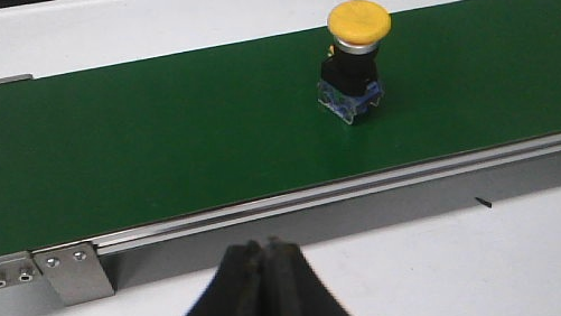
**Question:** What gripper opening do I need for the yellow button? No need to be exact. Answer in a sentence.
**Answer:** The yellow button is approximately 4 centimeters in width.

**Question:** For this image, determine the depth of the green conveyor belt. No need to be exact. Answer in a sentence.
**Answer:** In camera coordinates, the green conveyor belt has a depth of 36 centimeters.

